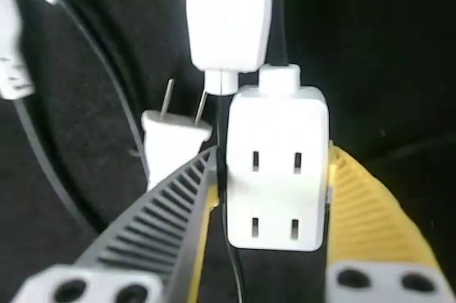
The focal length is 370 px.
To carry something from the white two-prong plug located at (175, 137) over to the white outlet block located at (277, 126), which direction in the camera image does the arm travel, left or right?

right

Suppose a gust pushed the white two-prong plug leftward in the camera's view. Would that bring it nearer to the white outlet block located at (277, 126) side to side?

no

